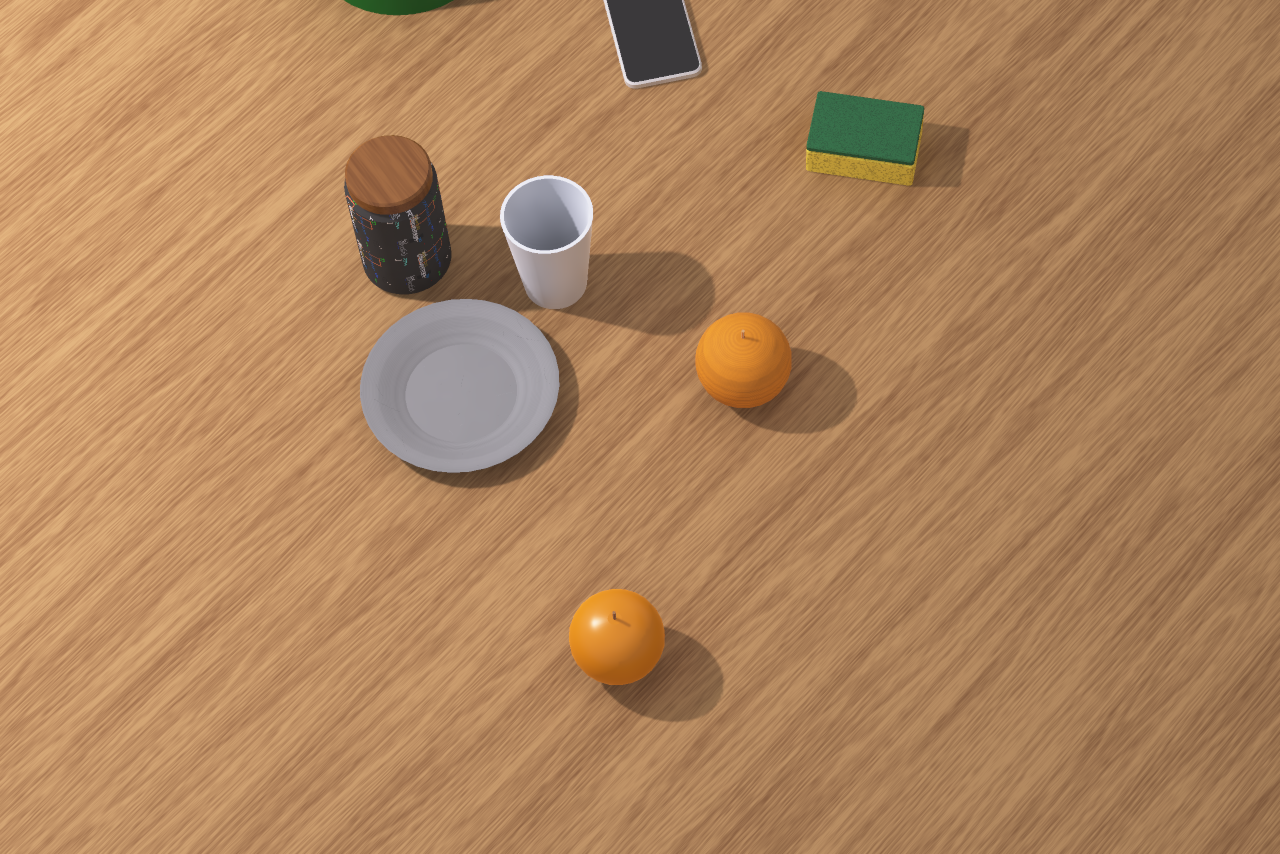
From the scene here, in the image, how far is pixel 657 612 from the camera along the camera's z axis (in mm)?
2053

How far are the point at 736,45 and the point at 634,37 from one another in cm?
9.0

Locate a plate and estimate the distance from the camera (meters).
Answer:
(459, 385), 2.203 meters

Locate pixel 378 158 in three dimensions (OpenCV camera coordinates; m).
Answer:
(-0.211, -0.216, 2.156)

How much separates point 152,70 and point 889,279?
2.244ft

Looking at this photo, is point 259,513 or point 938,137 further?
point 938,137

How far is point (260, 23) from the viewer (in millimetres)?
2398

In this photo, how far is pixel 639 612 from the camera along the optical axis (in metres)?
2.03

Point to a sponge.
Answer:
[864,138]

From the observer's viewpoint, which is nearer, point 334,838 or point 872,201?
point 334,838

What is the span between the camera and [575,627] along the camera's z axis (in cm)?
203.8

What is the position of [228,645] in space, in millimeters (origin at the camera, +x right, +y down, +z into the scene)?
(-323, 172, 2103)

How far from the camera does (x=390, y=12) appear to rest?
239.2 cm

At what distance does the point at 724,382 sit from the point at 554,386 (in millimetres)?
145

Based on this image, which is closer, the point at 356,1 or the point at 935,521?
the point at 935,521

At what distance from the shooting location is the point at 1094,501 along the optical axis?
2.13 metres

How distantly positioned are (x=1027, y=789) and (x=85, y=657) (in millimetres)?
738

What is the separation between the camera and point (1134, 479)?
2139 mm

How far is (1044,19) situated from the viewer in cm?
236.3
